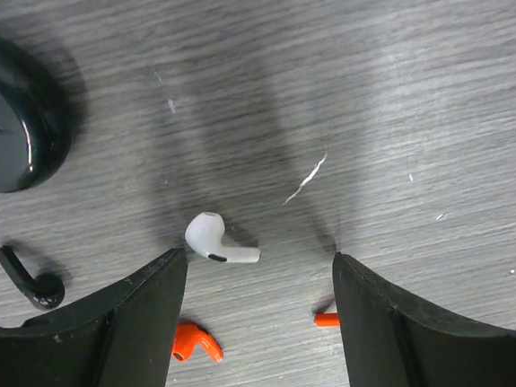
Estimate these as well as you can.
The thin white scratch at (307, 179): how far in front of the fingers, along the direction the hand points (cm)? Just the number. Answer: 1.6
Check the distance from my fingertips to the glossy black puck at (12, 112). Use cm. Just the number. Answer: 9.8
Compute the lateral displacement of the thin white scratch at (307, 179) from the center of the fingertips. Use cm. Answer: 1.9 right
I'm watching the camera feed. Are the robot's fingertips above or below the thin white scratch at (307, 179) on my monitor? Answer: below
